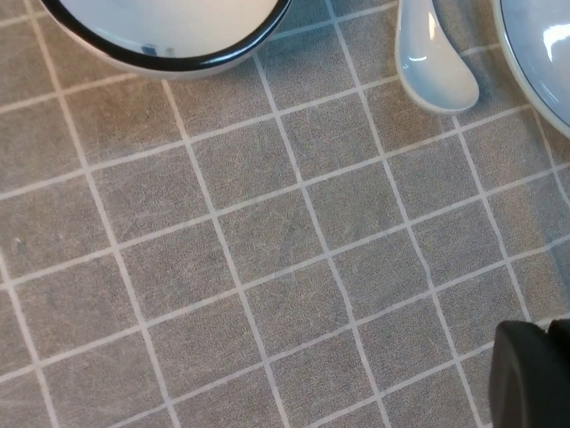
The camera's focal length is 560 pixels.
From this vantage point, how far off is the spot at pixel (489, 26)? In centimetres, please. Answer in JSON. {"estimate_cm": 32.4}
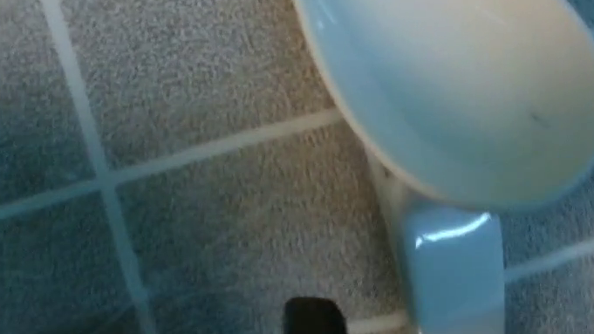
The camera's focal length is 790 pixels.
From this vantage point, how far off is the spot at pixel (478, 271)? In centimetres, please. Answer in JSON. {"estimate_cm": 14.7}
